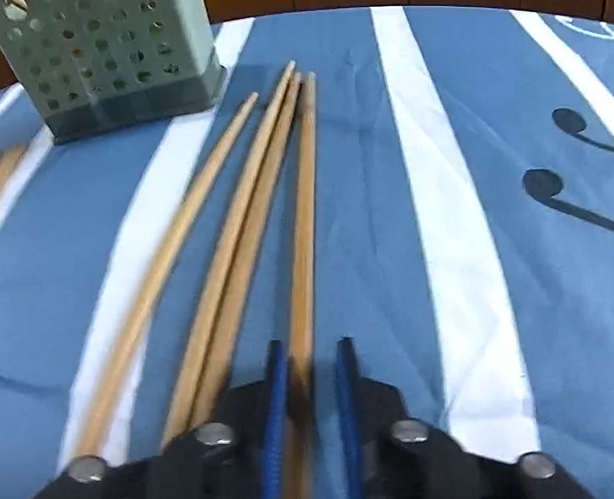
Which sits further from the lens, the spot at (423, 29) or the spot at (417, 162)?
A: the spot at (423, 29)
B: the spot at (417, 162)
A
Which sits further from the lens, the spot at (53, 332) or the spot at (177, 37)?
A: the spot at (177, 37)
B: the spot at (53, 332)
A
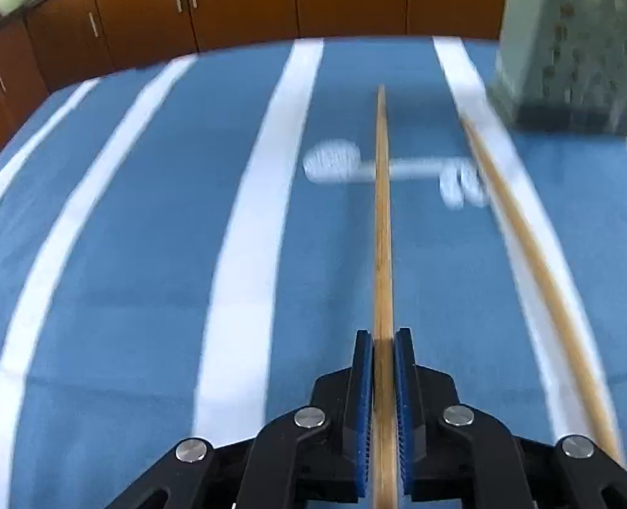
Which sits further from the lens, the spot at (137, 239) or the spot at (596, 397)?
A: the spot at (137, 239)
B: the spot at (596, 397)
A
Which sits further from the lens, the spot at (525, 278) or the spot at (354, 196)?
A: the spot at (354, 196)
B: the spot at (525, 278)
A
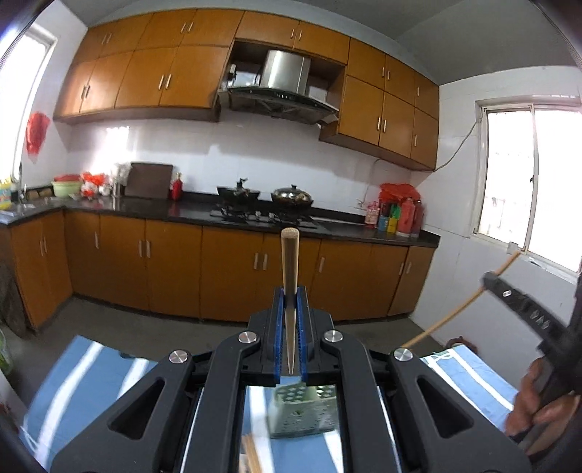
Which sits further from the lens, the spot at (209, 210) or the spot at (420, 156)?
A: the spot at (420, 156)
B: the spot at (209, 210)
A
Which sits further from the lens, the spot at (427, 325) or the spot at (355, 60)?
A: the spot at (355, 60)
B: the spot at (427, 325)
B
